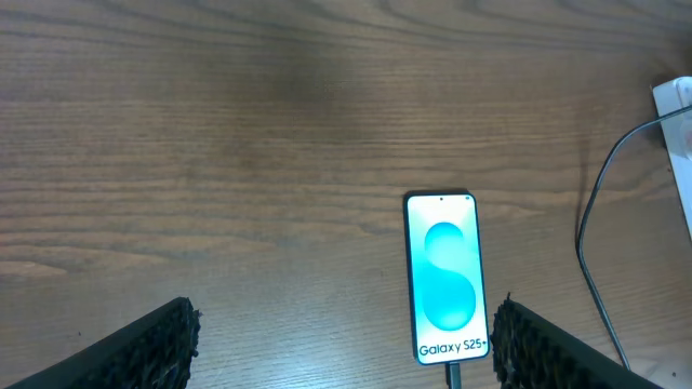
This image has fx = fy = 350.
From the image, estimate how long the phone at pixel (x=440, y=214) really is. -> about 15.7 cm
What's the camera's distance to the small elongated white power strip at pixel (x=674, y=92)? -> about 42.2 cm
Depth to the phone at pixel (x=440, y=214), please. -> about 34.0 cm
